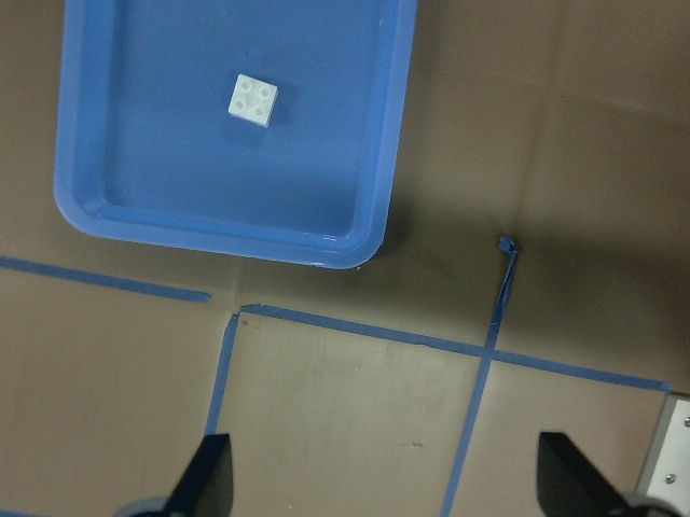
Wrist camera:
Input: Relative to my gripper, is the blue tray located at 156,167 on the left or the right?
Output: Left.
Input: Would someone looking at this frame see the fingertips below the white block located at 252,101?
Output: Yes.
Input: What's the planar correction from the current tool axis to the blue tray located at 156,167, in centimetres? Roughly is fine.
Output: 18 cm left, 11 cm up.
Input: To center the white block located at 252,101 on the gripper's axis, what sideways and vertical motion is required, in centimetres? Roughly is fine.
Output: 9 cm left, 16 cm up.
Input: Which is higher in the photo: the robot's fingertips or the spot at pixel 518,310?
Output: The spot at pixel 518,310.
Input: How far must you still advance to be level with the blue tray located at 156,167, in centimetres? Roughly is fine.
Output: 28 cm.
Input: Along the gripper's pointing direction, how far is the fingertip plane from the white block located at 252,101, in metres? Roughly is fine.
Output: 0.26 m.
